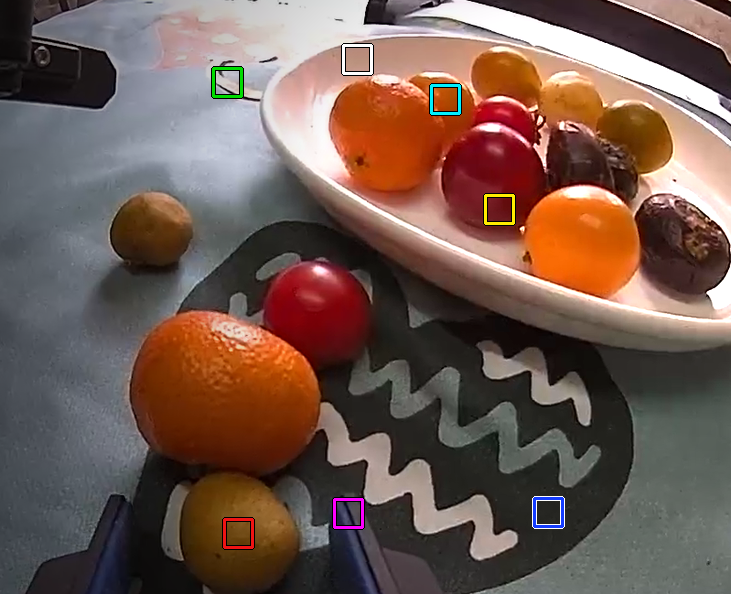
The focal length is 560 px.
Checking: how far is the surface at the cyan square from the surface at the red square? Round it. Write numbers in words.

nineteen centimetres

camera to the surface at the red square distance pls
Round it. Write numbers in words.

ten centimetres

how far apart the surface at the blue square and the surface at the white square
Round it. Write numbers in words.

twenty-five centimetres

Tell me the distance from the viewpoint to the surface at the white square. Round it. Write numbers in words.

thirty centimetres

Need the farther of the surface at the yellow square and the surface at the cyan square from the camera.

the surface at the cyan square

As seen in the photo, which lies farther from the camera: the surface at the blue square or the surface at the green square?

the surface at the green square

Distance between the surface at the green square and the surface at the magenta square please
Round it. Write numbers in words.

twenty-seven centimetres

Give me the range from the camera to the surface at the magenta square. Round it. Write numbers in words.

eleven centimetres

